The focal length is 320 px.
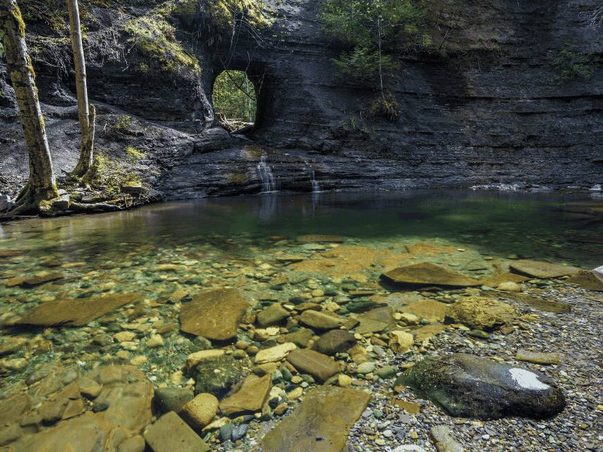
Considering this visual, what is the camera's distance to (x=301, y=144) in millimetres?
16160

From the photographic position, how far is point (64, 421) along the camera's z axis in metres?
1.74

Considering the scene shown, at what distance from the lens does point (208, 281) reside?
3.75 metres

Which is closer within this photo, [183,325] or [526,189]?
[183,325]

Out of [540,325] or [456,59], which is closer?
[540,325]

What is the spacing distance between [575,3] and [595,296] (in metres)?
26.6

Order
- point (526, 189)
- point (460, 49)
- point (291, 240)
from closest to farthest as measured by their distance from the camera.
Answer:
point (291, 240)
point (526, 189)
point (460, 49)

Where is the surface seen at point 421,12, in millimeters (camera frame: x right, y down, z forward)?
(6857, -12233, 18123)

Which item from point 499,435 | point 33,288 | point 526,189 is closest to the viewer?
point 499,435

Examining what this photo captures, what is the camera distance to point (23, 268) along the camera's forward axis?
4.15 meters

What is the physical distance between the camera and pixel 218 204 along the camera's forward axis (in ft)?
34.6

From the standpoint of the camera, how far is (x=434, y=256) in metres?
4.52

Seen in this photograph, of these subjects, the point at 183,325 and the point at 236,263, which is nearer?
the point at 183,325

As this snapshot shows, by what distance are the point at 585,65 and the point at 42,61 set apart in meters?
26.5

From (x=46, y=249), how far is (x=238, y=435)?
16.5 ft

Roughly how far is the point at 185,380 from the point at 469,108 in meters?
20.8

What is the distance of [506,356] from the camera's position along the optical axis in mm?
2172

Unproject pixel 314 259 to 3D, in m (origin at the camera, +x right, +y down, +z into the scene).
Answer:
(0.18, 0.48, 4.49)

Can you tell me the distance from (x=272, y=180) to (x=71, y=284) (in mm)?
10594

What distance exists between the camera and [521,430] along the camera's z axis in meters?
1.56

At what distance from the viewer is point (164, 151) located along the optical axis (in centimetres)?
1264

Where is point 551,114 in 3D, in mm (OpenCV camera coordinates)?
(13908, -6192, 17439)

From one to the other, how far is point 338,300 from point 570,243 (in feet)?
14.8
